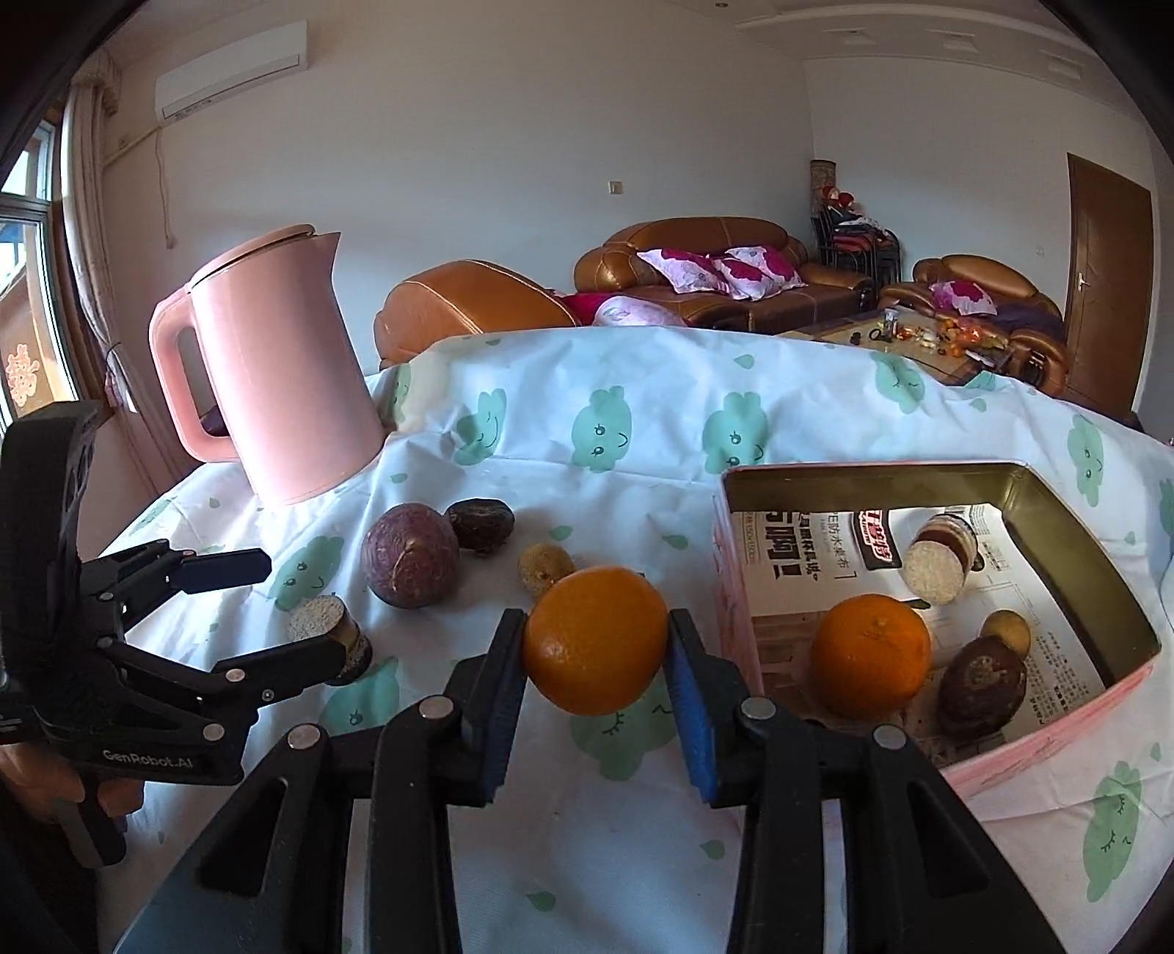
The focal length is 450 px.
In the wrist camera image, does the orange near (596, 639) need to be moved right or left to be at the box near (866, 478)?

Right

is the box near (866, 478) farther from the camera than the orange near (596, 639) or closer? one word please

Farther

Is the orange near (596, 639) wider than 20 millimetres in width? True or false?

True

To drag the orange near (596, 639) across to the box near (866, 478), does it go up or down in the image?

Up

